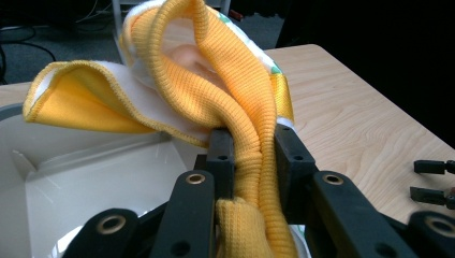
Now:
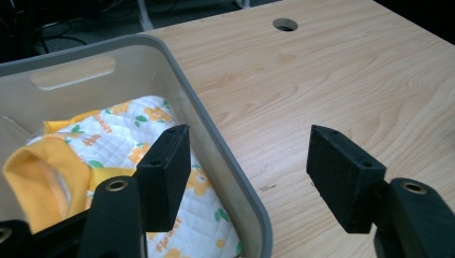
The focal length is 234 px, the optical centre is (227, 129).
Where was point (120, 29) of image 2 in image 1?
[92, 43]
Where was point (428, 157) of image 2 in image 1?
[383, 199]
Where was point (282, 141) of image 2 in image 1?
hidden
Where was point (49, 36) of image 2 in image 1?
[8, 40]
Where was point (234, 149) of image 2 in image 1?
hidden
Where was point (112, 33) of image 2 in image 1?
[82, 46]
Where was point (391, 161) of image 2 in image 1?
hidden
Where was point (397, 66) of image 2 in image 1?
[357, 119]
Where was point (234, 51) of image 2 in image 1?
hidden
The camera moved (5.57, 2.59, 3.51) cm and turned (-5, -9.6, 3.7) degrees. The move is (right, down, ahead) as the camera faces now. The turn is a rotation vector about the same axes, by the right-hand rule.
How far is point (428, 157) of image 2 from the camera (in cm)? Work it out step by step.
Match in image 1: (383, 199)
Lens distortion: small
Corrected for the turn = (383, 199) rotated by (5, 9.6, -3.7) degrees = (447, 173)
Disparity in x = 447 - 428 = 19 px
Pixels from centre = 447 - 227 = 220 px
Depth = (focal length * move right - pixels from centre * move ahead) / disparity = (234 * 5.57 - 220 * 3.51) / 19 = (1303.38 - 772.2) / 19 = 531.18 / 19 = 28.0 cm
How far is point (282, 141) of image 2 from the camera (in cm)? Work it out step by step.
Match in image 1: hidden, so can't triangulate
Estimated depth ≈ 29.0 cm
